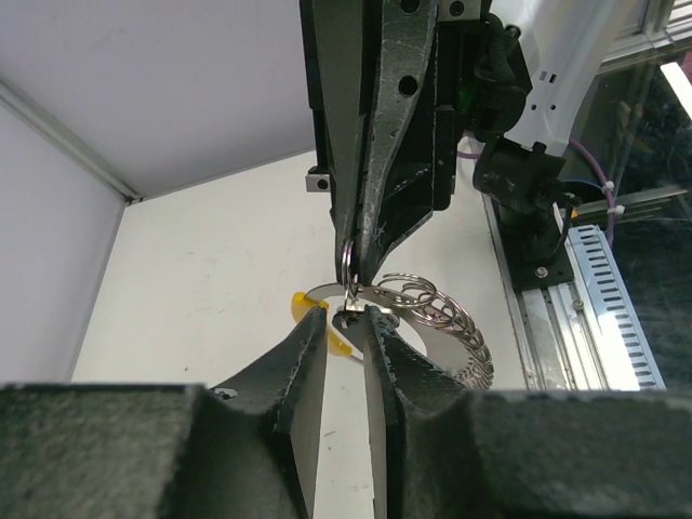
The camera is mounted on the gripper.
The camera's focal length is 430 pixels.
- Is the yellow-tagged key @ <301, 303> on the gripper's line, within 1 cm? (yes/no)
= No
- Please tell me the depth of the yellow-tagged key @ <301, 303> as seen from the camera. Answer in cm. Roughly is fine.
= 19
